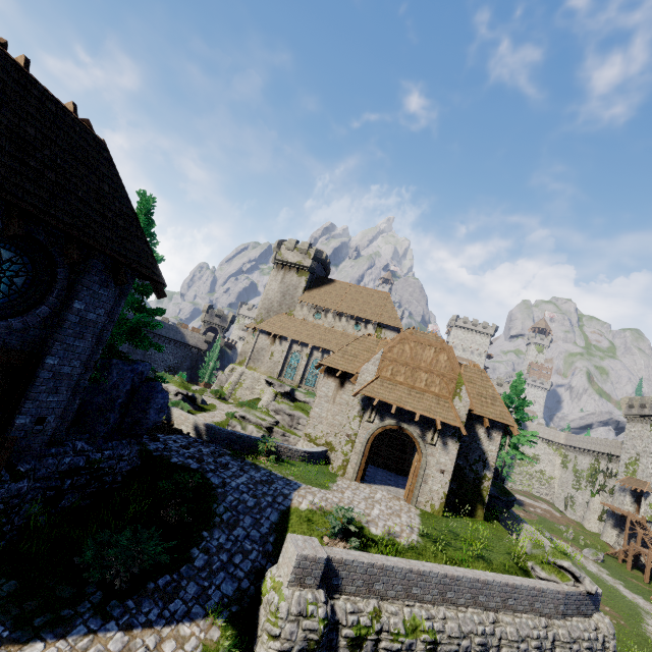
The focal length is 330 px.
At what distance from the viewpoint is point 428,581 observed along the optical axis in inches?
425

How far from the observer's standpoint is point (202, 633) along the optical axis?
7992 mm

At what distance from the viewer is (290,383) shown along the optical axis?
138 ft

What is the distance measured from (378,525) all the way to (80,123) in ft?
55.0

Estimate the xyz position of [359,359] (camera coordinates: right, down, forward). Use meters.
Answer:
(2.37, 2.37, 23.34)

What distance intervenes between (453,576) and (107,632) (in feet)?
33.5

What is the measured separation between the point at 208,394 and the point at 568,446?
3070 inches

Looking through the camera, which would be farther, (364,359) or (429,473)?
(364,359)

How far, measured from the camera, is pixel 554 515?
198 ft

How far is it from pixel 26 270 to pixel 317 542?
34.7 ft

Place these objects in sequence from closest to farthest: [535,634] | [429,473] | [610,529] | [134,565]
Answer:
[134,565]
[535,634]
[429,473]
[610,529]

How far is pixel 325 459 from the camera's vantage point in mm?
21609

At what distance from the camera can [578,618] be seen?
1349 cm

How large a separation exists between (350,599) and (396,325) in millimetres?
36306

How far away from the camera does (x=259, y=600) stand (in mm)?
9102

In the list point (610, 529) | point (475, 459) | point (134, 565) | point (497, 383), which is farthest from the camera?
point (497, 383)

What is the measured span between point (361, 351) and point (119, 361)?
1573 centimetres

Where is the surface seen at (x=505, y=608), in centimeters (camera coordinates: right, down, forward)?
(661, 1039, 1198)

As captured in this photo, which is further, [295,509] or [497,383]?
[497,383]

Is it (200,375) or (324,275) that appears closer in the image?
(324,275)

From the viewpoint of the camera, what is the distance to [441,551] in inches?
519

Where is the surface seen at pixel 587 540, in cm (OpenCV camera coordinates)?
(3812, 3129, 4756)

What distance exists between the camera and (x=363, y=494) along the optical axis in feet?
54.4
